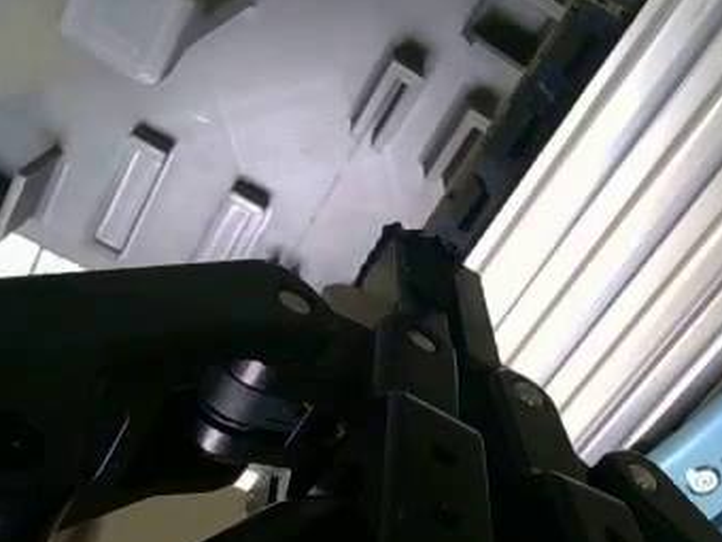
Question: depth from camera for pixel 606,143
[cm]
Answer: 36.3

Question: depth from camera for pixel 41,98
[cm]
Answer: 36.0

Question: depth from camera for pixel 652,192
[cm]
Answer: 37.1

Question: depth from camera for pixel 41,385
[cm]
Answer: 7.8

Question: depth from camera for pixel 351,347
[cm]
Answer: 11.6

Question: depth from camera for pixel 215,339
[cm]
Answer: 9.7

